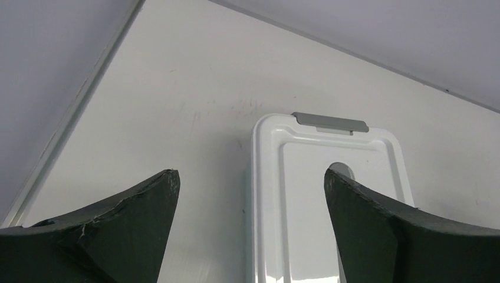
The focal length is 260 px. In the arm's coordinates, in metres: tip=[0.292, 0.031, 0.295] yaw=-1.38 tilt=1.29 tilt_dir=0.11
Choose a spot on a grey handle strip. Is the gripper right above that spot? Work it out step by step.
Grey handle strip: at (320, 121)
Spot straight below the gripper: (199, 221)
Gap right in the picture ≈ 0.133 m
Gap up in the picture ≈ 0.115 m
Picture right, in the arm's axes = (cos(yaw), sin(yaw)) = (cos(-1.38), sin(-1.38)) = (0.190, -0.982)
Picture up, in the arm's axes = (-sin(yaw), cos(yaw)) = (0.982, 0.190)
Move = gap right × picture right + gap up × picture up = 0.133 × (0.190, -0.982) + 0.115 × (0.982, 0.190) = (0.138, -0.109) m
Target = tip + move = (0.292, 0.031) + (0.138, -0.109) = (0.430, -0.078) m
Length of the move = √(0.138² + (-0.109)²) = 0.176 m
Lined up (within 0.02 m)? 0.176 ≥ 0.02, so no
